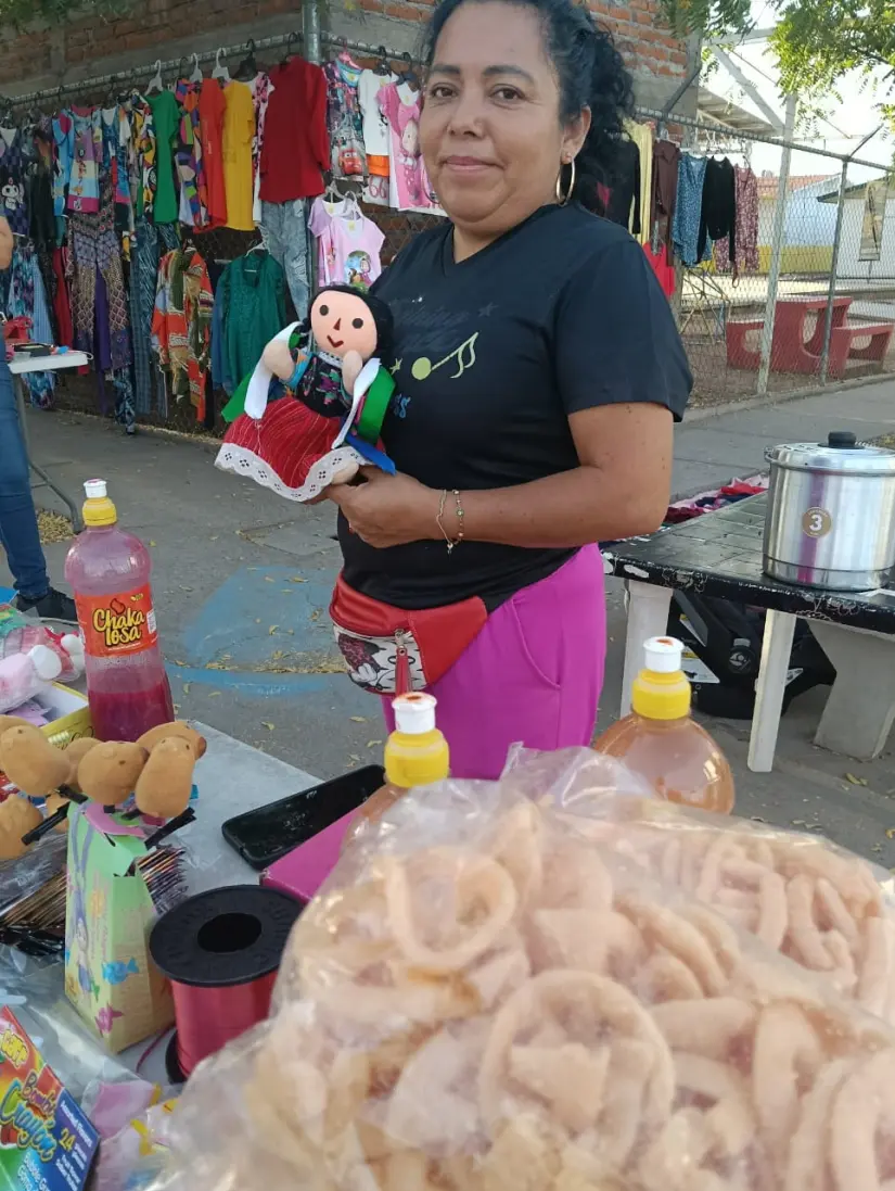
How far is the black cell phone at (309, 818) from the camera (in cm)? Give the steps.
Edge pixels: (224, 839), (383, 775)
Physical span parallel to the image plane ≈ 27.0 cm
Span in pixels = √((383 − 224)² + (839 − 775)²) = 171 px
Focal length ≈ 940 px
Distance from the camera = focal length × physical span / span in pixels = 940 × 27.0 / 171 = 148.4 cm
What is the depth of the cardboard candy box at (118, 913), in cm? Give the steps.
Edge pixels: (85, 804), (128, 1047)
Physical span parallel to the image plane ≈ 29.0 cm
Span in pixels = √((128 − 85)² + (1047 − 804)²) = 247 px
Distance from the camera = focal length × physical span / span in pixels = 940 × 29.0 / 247 = 110.4 cm
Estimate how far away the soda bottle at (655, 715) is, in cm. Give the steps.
Edge pixels: (597, 739), (734, 806)
Physical span parallel to the image plane ≈ 17.4 cm
Span in pixels = √((734 − 597)² + (806 − 739)²) = 153 px
Distance from the camera = focal length × physical span / span in pixels = 940 × 17.4 / 153 = 106.9 cm
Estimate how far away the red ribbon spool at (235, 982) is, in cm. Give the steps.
Edge pixels: (241, 884), (177, 1079)
Physical span parallel to the image plane ≈ 22.0 cm
Span in pixels = √((241 − 177)² + (1079 − 884)²) = 205 px
Distance from the camera = focal length × physical span / span in pixels = 940 × 22.0 / 205 = 100.9 cm
